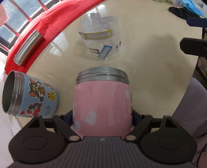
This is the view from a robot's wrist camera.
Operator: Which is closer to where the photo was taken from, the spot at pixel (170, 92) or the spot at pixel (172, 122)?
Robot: The spot at pixel (172, 122).
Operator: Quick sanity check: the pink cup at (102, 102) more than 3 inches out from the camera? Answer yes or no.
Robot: Yes.
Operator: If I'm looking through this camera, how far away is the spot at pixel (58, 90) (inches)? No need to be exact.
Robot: 8 inches.
